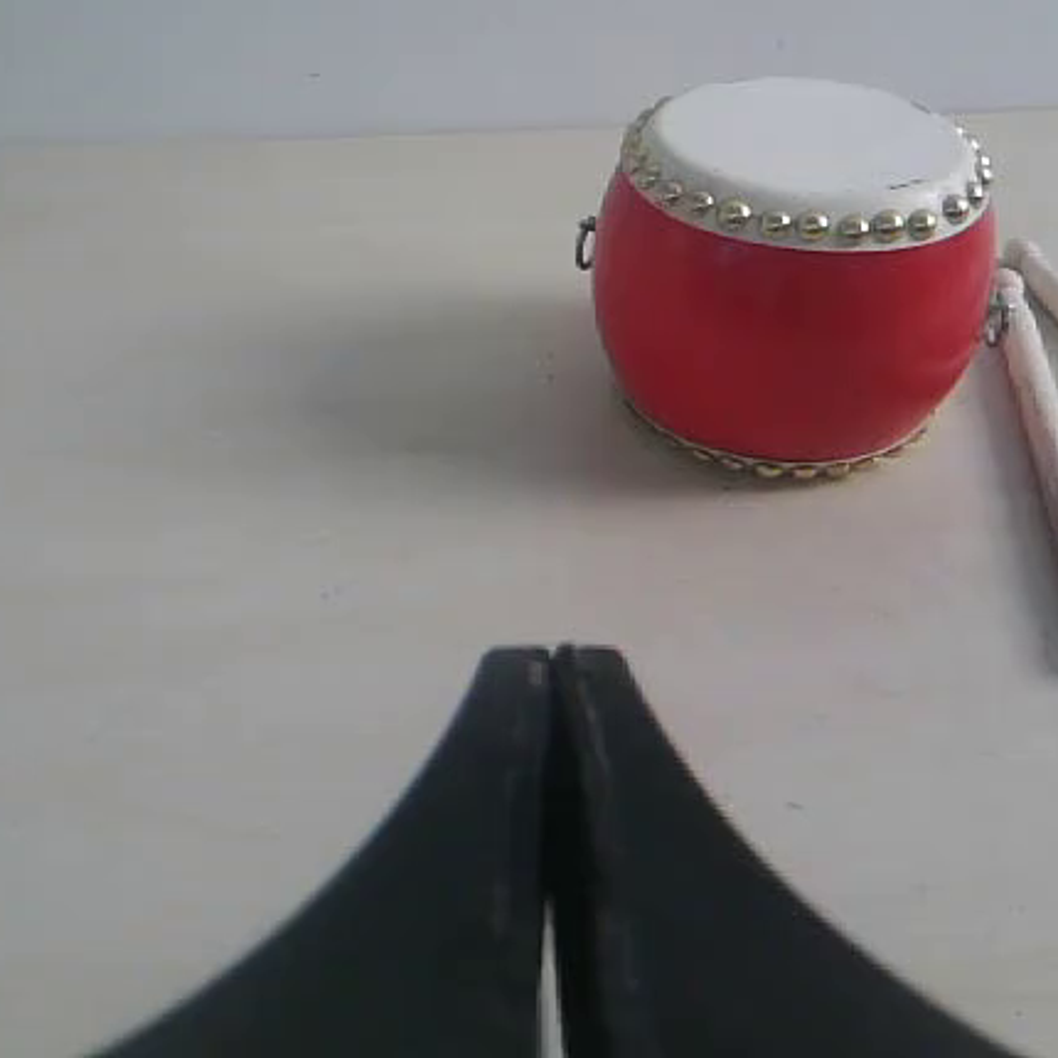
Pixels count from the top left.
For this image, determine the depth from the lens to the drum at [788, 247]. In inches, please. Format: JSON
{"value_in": 14.4}

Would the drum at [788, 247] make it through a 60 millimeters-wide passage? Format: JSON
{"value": false}

